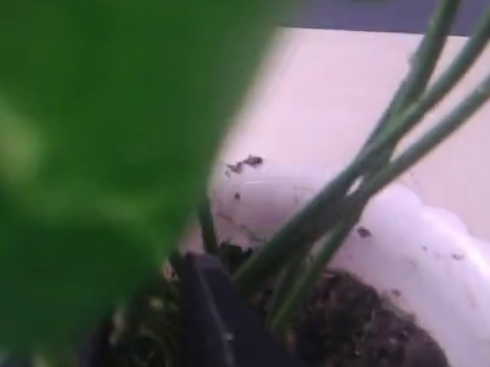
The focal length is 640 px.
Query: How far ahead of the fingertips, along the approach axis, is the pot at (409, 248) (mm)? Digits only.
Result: 45
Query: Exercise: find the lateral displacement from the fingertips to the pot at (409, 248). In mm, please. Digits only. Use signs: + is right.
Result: 67
